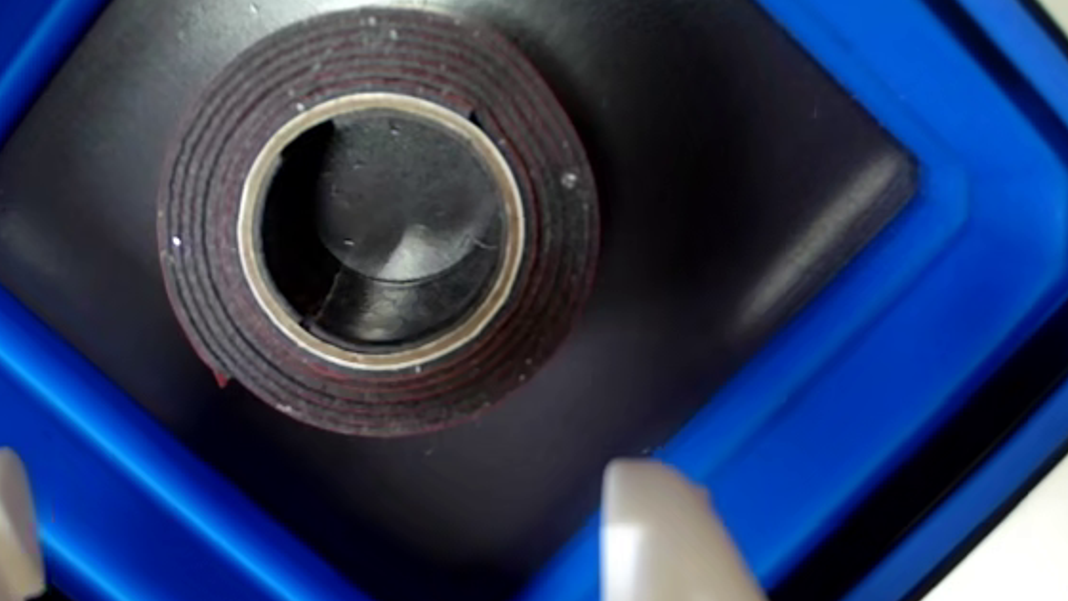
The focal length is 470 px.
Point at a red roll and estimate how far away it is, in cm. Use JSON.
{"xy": [559, 277], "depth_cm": 13.1}
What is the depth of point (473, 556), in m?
0.17
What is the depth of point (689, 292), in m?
0.15
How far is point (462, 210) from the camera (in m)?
0.15
